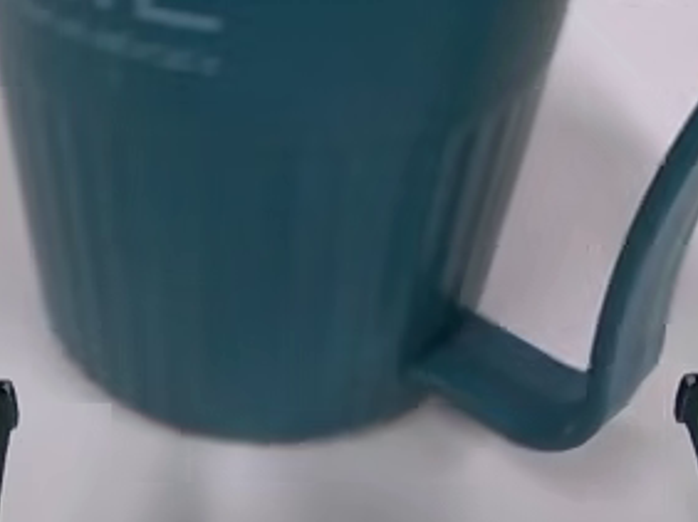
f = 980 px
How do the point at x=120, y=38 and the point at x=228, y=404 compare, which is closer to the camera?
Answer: The point at x=120, y=38.
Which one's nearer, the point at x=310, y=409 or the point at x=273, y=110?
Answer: The point at x=273, y=110.
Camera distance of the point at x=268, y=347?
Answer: About 13.1 centimeters.
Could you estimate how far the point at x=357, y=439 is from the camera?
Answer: About 14.9 centimeters.
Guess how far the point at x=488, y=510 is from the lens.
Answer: About 14.1 centimeters.
